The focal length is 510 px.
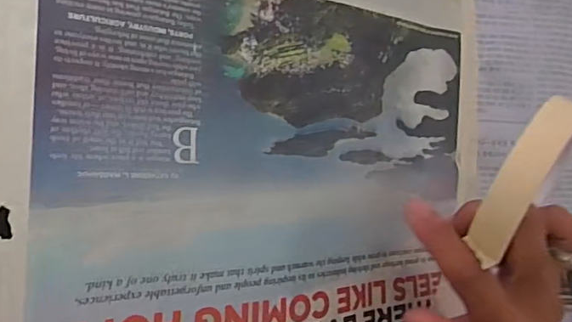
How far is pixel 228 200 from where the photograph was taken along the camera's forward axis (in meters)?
0.264

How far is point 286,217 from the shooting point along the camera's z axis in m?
0.287

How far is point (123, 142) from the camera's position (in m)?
0.233

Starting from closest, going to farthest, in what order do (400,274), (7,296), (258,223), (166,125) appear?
(7,296)
(166,125)
(258,223)
(400,274)

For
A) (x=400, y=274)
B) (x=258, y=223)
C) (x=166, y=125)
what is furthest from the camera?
(x=400, y=274)

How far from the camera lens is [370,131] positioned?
0.328 m

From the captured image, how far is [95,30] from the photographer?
22.7 centimetres

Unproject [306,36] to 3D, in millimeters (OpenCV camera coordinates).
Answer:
(12, -73, 300)

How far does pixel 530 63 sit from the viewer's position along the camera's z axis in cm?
41.7

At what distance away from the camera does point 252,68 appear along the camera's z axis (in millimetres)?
276

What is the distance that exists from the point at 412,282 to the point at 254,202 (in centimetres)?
14.5

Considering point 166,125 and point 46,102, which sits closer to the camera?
point 46,102

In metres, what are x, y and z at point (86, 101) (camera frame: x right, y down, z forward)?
(-0.090, -0.027, 0.224)

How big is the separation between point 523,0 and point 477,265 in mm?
254

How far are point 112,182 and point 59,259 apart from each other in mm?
40

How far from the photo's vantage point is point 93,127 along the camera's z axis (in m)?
0.225

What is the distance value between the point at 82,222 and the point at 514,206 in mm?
201

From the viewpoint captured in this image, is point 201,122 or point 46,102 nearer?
point 46,102

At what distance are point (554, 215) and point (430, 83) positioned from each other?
125mm

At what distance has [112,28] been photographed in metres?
0.232

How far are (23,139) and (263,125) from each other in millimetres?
120

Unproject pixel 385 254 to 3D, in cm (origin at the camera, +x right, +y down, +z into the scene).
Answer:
(6.5, 6.1, 34.3)
